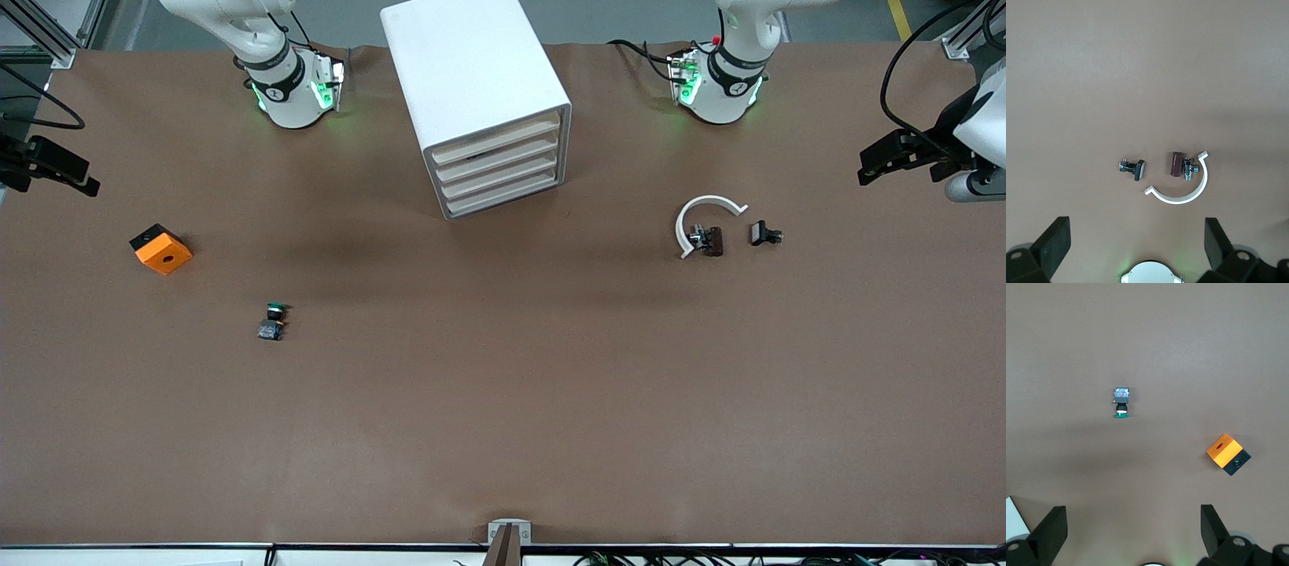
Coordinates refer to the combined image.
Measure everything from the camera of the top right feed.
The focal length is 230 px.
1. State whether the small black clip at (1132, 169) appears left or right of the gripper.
Left.
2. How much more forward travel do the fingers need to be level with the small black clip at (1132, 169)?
44.0 cm.
